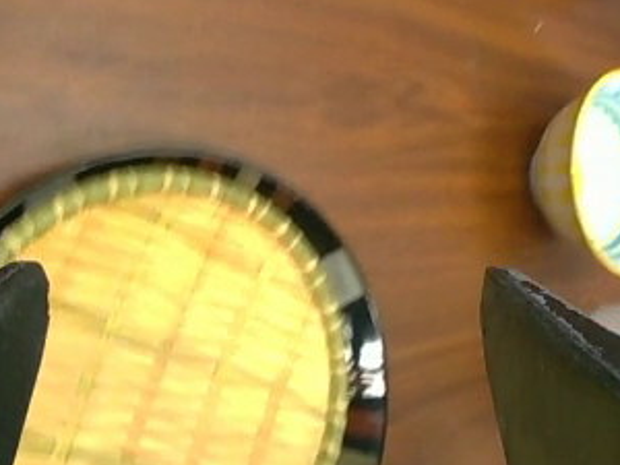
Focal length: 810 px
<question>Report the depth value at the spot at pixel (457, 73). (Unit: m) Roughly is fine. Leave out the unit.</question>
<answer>0.47</answer>
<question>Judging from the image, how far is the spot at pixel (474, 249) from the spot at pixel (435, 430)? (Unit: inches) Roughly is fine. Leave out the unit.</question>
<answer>4</answer>
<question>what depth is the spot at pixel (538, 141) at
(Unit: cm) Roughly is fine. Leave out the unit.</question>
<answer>51</answer>
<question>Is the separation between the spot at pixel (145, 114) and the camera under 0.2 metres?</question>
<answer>no</answer>
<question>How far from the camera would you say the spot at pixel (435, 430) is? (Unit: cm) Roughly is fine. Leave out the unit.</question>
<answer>45</answer>
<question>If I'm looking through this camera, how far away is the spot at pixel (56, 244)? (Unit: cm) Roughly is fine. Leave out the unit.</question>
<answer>29</answer>
